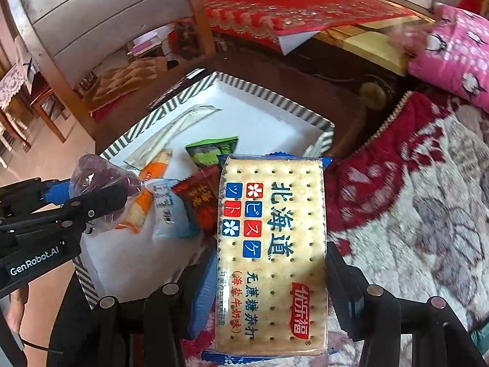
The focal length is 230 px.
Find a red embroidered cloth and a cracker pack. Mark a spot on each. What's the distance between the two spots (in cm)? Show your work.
Red embroidered cloth: pixel (266, 3), depth ~ 64.8 cm
Cracker pack: pixel (270, 229), depth ~ 11.1 cm
Gap in the image plane ~ 71.6 cm
Depth gap = 64.8 - 11.1 = 53.7 cm
Straight-line distance = sqrt(gap in the image plane**2 + depth gap**2) = sqrt(71.6**2 + 53.7**2) = 89.5 cm
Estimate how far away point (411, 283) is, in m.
0.18
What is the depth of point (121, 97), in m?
0.66
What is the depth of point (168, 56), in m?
1.34
